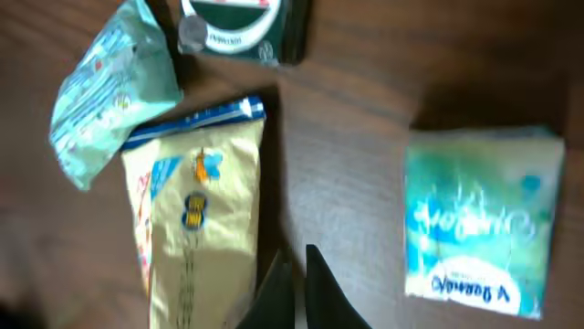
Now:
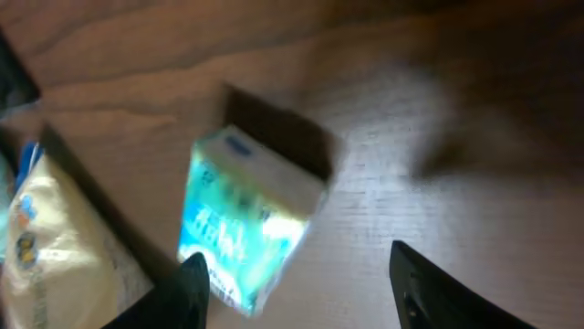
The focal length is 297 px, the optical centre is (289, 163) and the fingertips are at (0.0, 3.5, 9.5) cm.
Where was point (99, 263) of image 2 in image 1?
[252, 258]
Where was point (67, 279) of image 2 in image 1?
[219, 261]
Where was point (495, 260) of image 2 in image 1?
out of view
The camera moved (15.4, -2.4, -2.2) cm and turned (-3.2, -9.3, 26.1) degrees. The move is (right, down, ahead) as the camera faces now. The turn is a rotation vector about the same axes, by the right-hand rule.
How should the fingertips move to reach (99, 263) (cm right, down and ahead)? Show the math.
Same point in image 1: (252, 258)
Lens distortion: small
Without the rotation = (252, 258) rotated by (3.2, 9.3, -26.1) degrees = (340, 237)
Disparity in x = 340 - 99 = 241 px
Pixels from centre = 340 - 289 = 51 px
Depth = (focal length · move right - pixels from centre · move ahead) / disparity = (297 · 15.4 - 51 · (-2.2)) / 241 = (4573.8 - (-112.2)) / 241 = 4686 / 241 = 19.4 cm
Right of the camera ≈ -12.6 cm
Down from the camera ≈ 6.6 cm
Offset = (right, down, depth) - fingertips = (-12.6, 6.6, 19.4) - (0.0, 3.5, 9.5) = (-12.6, 3.1, 9.9) cm
Between the fingers? no
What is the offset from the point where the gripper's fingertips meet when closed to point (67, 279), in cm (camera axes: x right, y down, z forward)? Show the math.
Same point in image 1: (219, 261)
Lens distortion: small
Without the rotation = (219, 261) rotated by (3.2, 9.3, -26.1) degrees = (312, 252)
Disparity in x = 312 - 67 = 245 px
Pixels from centre = 312 - 289 = 23 px
Depth = (focal length · move right - pixels from centre · move ahead) / disparity = (297 · 15.4 - 23 · (-2.2)) / 245 = (4573.8 - (-50.6)) / 245 = 4624.4 / 245 = 18.9 cm
Right of the camera ≈ -14.3 cm
Down from the camera ≈ 7.5 cm
Offset = (right, down, depth) - fingertips = (-14.3, 7.5, 18.9) - (0.0, 3.5, 9.5) = (-14.3, 4.0, 9.4) cm
Between the fingers? no
